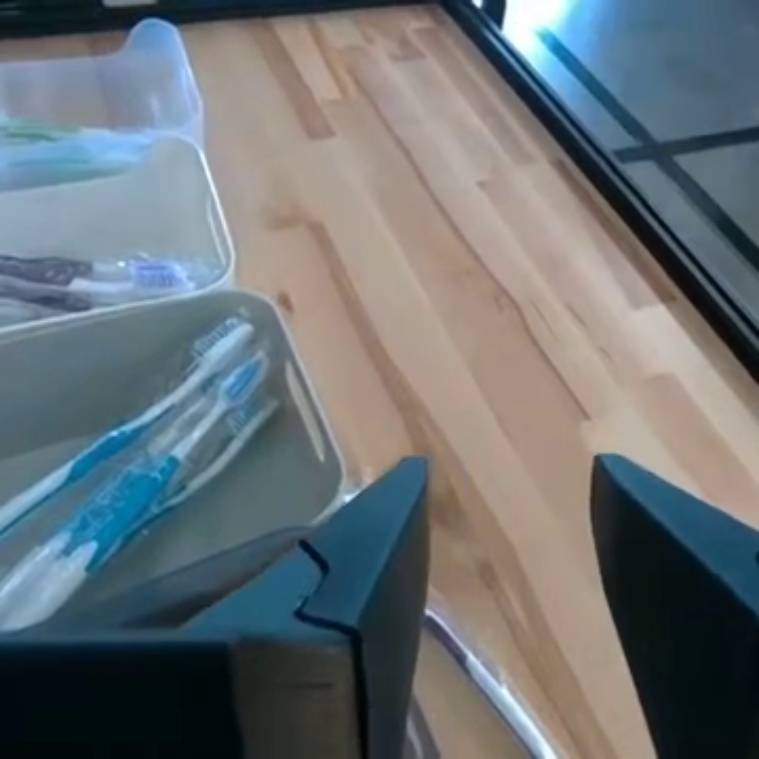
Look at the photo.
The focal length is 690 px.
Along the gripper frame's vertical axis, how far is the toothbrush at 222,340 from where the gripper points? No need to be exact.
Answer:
down 5 centimetres
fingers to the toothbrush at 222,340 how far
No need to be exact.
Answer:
approx 26 centimetres
